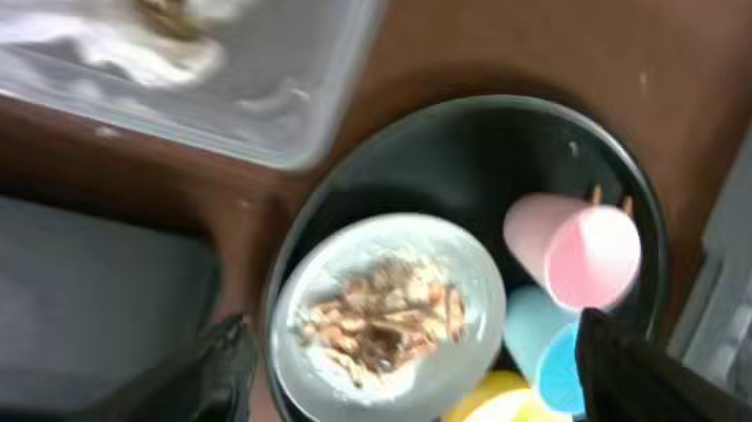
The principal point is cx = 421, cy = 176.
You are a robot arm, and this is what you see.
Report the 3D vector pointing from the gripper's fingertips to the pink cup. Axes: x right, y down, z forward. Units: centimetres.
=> (10.5, 0.9, 20.9)
